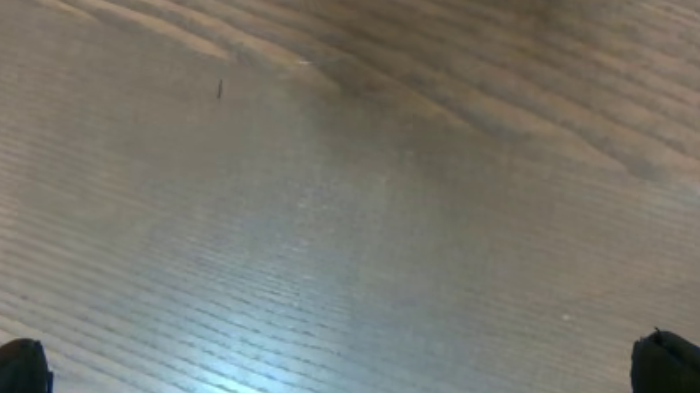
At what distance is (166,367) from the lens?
302mm

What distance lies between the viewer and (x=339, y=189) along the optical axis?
0.305 meters

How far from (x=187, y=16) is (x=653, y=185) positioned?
26.8cm

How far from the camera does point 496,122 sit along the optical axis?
30.6 cm

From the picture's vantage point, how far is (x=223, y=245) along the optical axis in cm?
30.4

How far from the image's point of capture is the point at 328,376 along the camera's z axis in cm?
30.3

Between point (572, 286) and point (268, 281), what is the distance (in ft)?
0.526

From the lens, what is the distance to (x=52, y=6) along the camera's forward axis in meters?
0.304

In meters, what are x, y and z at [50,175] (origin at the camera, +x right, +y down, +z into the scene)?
(-0.158, -0.011, 0.303)

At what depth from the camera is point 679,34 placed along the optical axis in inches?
12.09

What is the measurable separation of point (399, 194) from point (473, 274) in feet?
0.188

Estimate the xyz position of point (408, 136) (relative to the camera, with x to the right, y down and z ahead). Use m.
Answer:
(0.031, -0.032, 0.305)

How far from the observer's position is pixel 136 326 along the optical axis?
11.91 inches

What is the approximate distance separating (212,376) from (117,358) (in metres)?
0.050

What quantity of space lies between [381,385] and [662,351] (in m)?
0.229

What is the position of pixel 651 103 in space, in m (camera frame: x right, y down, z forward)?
(0.165, -0.051, 0.307)

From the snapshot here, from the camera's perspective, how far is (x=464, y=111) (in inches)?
12.03

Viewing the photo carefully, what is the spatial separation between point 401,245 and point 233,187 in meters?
0.094
